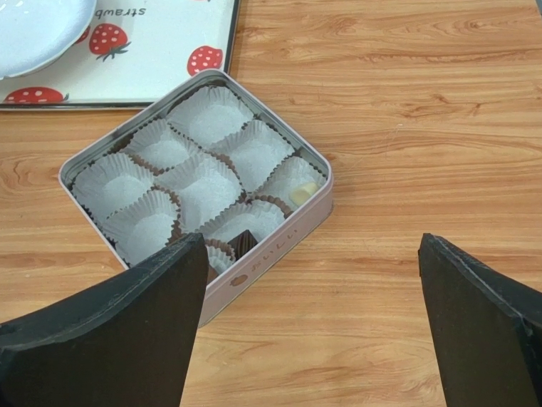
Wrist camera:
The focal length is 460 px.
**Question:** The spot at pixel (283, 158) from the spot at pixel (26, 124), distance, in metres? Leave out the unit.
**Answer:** 0.296

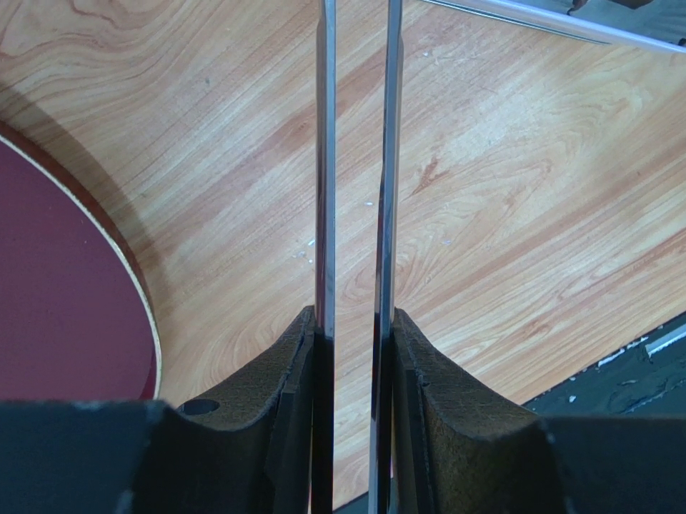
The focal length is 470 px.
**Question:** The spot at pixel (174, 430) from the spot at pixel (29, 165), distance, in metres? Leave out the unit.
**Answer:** 0.247

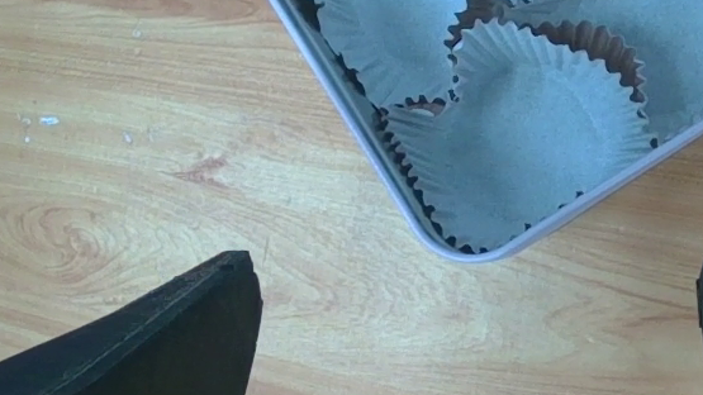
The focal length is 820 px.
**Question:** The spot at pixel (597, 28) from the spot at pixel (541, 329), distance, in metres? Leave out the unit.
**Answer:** 0.103

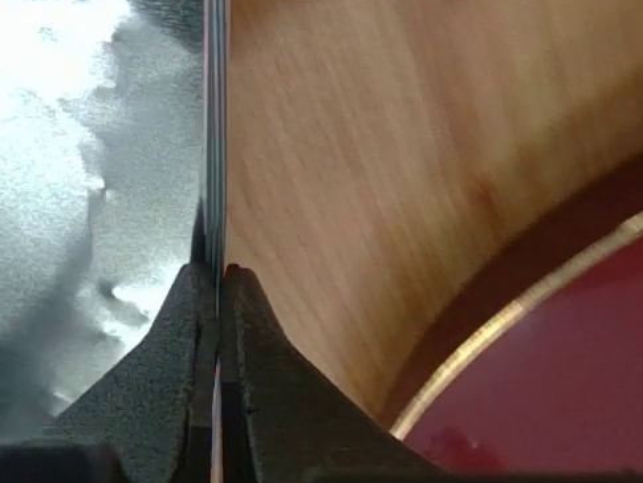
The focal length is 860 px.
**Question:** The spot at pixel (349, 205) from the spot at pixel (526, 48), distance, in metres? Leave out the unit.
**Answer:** 0.052

